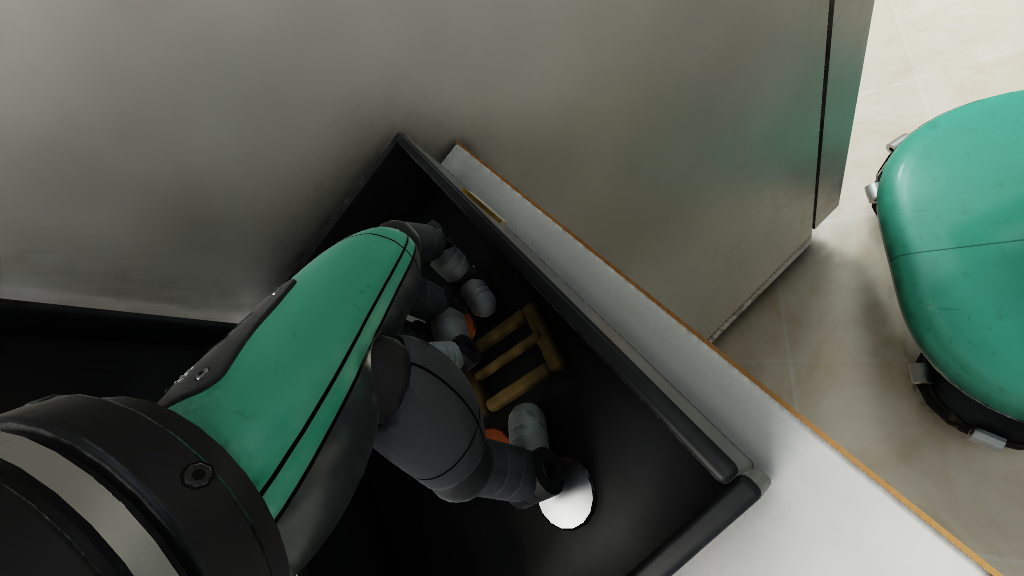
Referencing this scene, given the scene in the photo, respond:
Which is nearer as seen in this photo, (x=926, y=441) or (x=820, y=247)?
(x=926, y=441)

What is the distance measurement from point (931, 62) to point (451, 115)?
1294 mm

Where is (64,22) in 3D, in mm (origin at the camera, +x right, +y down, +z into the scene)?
(-186, -110, 164)

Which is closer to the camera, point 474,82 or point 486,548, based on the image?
point 486,548

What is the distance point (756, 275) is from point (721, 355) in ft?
2.707

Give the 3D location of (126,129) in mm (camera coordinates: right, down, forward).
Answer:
(-189, -78, 193)

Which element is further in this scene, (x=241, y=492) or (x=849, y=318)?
(x=849, y=318)

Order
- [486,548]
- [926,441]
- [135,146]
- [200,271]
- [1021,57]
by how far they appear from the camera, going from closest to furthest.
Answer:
[486,548] → [135,146] → [200,271] → [926,441] → [1021,57]

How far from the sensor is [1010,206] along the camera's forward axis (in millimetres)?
596

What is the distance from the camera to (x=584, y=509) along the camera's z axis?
14.7cm

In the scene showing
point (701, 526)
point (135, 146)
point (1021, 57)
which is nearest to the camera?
point (701, 526)

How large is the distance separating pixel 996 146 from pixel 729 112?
55.3 centimetres

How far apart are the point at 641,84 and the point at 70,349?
0.429 meters

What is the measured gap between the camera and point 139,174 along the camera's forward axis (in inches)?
8.09

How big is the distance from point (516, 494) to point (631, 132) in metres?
0.352

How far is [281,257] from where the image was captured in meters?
0.271

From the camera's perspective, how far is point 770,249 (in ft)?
2.597

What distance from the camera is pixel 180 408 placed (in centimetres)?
7.3

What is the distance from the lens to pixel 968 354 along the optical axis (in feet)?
1.874

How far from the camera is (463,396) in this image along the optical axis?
0.107m

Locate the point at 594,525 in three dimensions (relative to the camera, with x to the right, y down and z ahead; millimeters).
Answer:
(31, 88, 146)

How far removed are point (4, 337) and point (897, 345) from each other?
1206 millimetres

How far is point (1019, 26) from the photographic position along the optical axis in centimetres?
86.5
